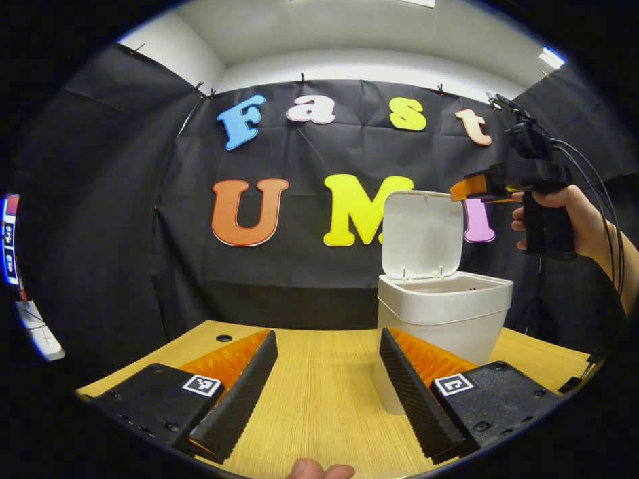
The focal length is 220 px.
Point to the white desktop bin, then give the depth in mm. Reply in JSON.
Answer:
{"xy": [443, 313], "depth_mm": 214}

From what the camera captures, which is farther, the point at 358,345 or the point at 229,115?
the point at 229,115

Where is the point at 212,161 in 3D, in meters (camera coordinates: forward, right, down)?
(0.814, -0.476, -0.391)

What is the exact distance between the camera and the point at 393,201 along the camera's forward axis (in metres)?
0.411

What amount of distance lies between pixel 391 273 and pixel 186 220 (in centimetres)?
75.9

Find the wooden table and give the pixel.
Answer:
[322, 408]

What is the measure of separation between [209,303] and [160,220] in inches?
16.77

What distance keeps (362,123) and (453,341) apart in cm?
96.9

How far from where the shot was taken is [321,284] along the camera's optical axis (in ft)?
2.437

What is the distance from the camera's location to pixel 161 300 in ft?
2.210

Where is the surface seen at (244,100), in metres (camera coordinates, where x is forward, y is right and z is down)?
(0.830, -0.389, -0.792)

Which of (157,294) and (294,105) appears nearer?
(157,294)

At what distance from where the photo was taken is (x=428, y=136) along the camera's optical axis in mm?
838

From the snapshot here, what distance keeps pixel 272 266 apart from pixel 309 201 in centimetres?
30.3

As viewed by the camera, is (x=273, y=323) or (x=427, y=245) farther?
(x=273, y=323)

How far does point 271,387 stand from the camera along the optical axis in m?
0.338

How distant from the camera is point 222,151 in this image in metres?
0.825

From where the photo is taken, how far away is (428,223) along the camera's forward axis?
0.409 metres

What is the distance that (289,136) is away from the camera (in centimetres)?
82.9
